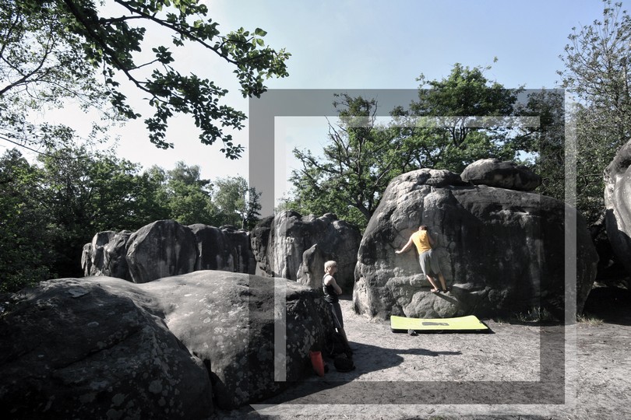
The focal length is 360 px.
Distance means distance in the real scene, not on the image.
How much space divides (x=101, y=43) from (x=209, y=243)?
14238 millimetres

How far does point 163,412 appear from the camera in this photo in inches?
153

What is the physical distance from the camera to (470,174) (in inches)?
405

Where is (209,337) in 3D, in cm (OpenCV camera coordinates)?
(-145, 175, 497)

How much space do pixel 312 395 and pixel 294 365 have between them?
1.80 ft

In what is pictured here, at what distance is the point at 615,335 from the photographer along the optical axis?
7293mm

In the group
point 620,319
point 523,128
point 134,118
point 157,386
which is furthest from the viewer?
point 523,128

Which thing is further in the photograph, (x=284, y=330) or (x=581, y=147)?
(x=581, y=147)

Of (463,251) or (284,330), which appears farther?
(463,251)

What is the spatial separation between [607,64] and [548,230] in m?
9.30

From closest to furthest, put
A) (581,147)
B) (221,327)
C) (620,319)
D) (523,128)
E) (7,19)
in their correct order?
(221,327) → (7,19) → (620,319) → (581,147) → (523,128)

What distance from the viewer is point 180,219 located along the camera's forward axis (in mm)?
37156

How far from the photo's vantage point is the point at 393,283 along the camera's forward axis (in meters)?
9.40

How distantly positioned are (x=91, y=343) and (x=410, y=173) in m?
8.52

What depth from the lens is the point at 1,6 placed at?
6.25m

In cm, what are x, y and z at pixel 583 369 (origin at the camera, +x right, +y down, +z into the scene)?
(404, 241, 544)

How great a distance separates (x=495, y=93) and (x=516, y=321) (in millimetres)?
18954

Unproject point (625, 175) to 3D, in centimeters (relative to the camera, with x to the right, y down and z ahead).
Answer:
(813, -91, 947)

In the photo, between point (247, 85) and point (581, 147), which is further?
point (581, 147)

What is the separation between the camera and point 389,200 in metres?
10.1

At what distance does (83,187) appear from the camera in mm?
27969

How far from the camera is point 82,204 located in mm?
27453

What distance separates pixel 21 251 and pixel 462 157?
2056 cm
